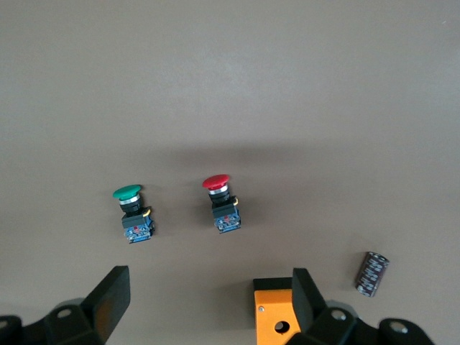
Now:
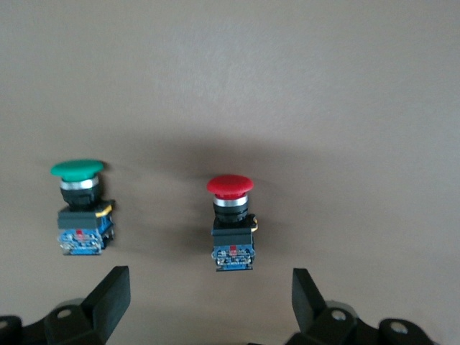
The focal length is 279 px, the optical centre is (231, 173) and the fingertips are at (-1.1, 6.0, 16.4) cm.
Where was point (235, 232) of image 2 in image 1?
[224, 207]
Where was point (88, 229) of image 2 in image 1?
[140, 225]
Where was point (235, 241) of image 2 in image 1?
[226, 213]
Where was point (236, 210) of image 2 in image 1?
[222, 195]
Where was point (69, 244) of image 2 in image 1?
[131, 236]
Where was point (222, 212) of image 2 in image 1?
[214, 197]
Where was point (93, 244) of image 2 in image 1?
[144, 233]
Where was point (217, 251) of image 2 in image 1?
[217, 221]
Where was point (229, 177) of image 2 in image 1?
[215, 176]
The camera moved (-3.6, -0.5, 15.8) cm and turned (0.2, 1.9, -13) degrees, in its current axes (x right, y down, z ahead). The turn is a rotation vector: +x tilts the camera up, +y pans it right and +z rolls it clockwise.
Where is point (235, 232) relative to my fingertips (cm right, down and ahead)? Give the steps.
In image 1: (224, 207)
Lens distortion: small
With the camera's turn undone = (224, 207) rotated by (-0.2, -1.9, 13) degrees = (207, 205)
Parallax in x = 207 - 235 = -28 px
Pixels from centre = 207 - 231 = -24 px
Depth = (focal length * move right - pixels from centre * move ahead) / parallax = (279 * (-3.6) - (-24) * 15.8) / (-28) = (-1004.4 - (-379.2)) / (-28) = -625.2 / (-28) = 22.3 cm
Right of the camera = (x - centre x) * depth / focal length = (235 - 231) * 22.3 / 279 = 0.3 cm
Down from the camera = (y - centre y) * depth / focal length = (232 - 173) * 22.3 / 279 = 4.7 cm
Offset = (right, down, depth) - fingertips = (0.3, 4.7, 22.3) - (-1.1, 6.0, 16.4) = (1.4, -1.3, 5.9) cm
Between the fingers? no
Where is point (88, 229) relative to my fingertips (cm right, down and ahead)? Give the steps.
In image 1: (140, 225)
Lens distortion: small
With the camera's turn undone = (140, 225) rotated by (-0.2, -1.9, 13) degrees = (120, 203)
Parallax in x = 120 - 88 = 32 px
Pixels from centre = 120 - 231 = -111 px
Depth = (focal length * move right - pixels from centre * move ahead) / parallax = (279 * (-3.6) - (-111) * 15.8) / 32 = (-1004.4 - (-1753.8)) / 32 = 749.4 / 32 = 23.4 cm
Right of the camera = (x - centre x) * depth / focal length = (88 - 231) * 23.4 / 279 = -12.0 cm
Down from the camera = (y - centre y) * depth / focal length = (229 - 173) * 23.4 / 279 = 4.7 cm
Offset = (right, down, depth) - fingertips = (-12.0, 4.7, 23.4) - (-1.1, 6.0, 16.4) = (-10.9, -1.3, 7.0) cm
Between the fingers? no
